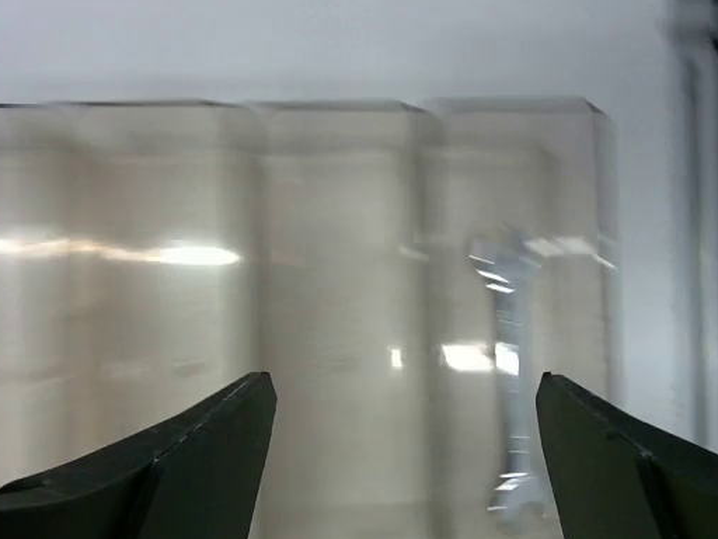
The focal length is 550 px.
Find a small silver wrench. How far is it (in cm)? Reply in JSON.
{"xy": [508, 264], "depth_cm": 29.4}
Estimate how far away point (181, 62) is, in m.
0.287
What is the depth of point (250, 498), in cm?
13.1
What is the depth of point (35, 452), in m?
0.277
